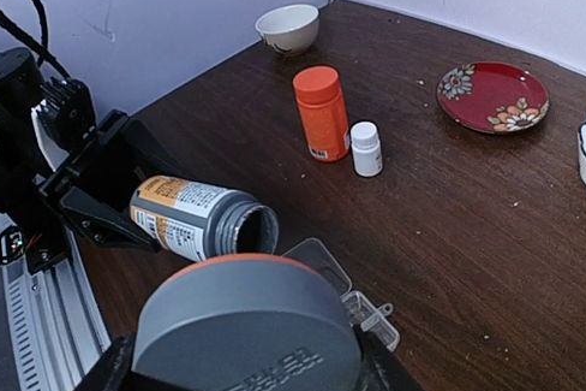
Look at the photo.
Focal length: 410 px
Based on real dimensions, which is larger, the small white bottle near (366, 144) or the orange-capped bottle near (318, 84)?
orange-capped bottle
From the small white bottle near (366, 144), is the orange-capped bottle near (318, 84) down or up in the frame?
up
